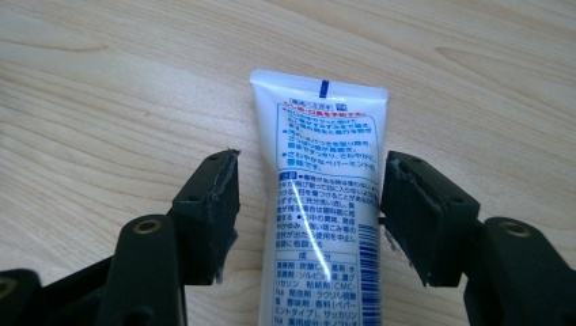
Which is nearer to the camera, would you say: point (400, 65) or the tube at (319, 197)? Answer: The tube at (319, 197).
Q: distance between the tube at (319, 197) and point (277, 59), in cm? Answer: 8.1 cm.
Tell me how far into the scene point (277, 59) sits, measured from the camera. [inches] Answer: 5.7 in.
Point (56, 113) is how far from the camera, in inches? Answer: 5.2 in.
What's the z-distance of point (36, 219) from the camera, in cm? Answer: 12.0 cm.
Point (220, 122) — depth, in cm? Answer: 13.5 cm.
